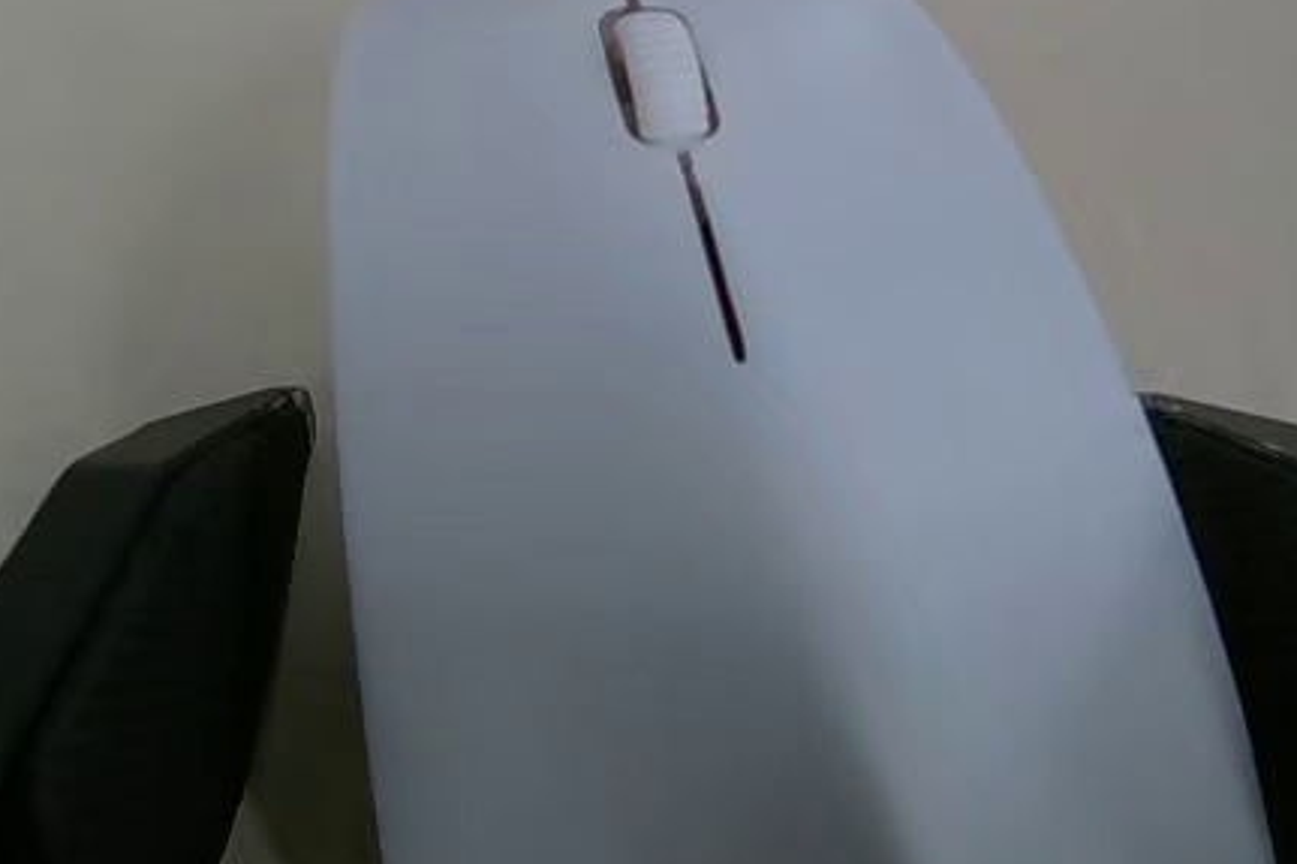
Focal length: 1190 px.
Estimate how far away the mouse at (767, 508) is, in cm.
7.9
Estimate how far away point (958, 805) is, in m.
0.07
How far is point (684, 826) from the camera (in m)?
0.07
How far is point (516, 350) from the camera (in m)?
0.08
